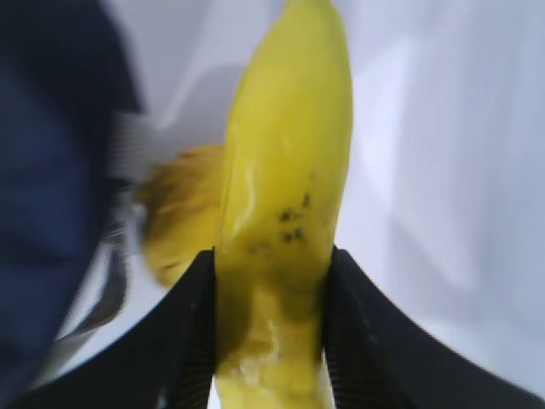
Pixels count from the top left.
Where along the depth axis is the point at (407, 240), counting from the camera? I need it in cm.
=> Depth: 21.4 cm.
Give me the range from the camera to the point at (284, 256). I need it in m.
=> The depth is 0.098 m.
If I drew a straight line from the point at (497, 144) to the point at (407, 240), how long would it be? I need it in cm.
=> They're about 6.2 cm apart.
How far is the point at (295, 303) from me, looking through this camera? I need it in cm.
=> It's roughly 10.1 cm from the lens.
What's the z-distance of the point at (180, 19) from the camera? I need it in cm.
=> About 23.4 cm from the camera.
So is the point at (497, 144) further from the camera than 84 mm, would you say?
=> Yes
